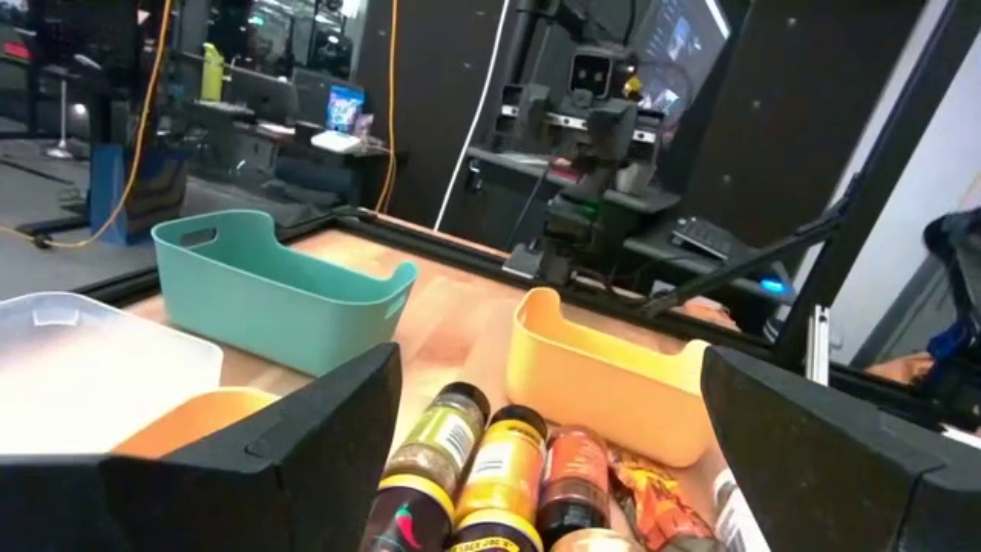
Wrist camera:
### What left/right and up/down correction puts the shallow orange plastic tray located at 593,381 dead ahead of the jaws (m)?
right: 0.075, down: 0.175

### In the direction the gripper is pointing, how far off is the shallow orange plastic tray located at 593,381 (m)?
0.282

### How far forward along the approach axis does the jar located at 431,457 sit relative to the gripper's fingertips (m)?
0.145

